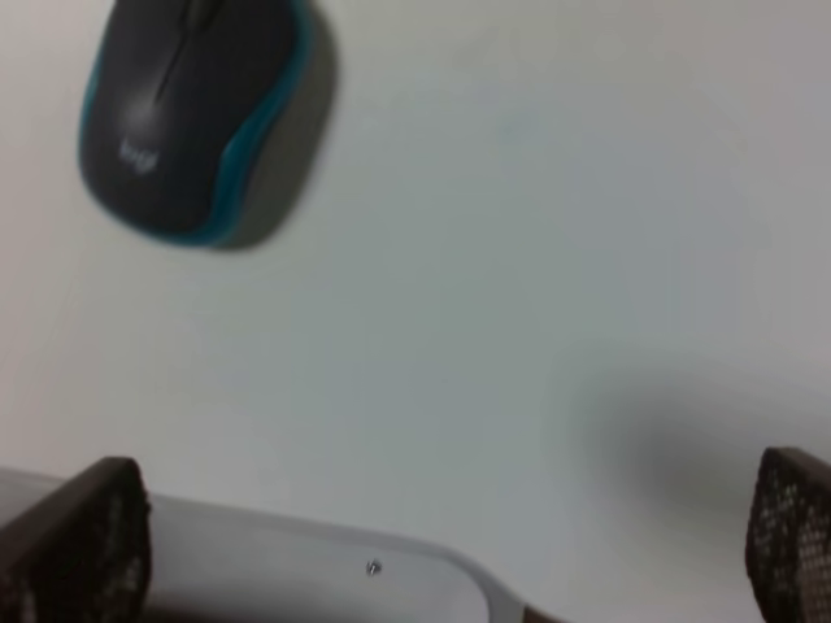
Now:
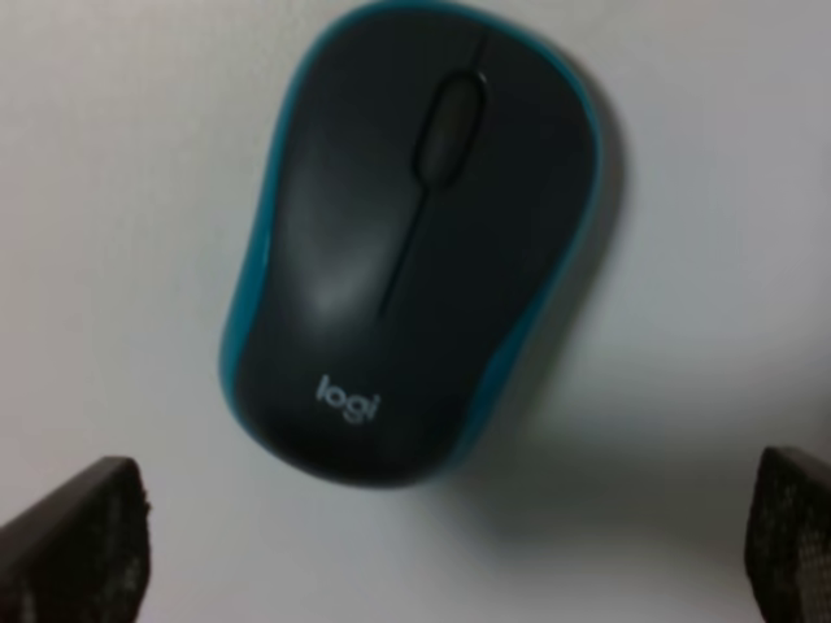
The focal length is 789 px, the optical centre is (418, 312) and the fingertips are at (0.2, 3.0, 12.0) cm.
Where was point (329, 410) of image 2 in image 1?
[128, 163]
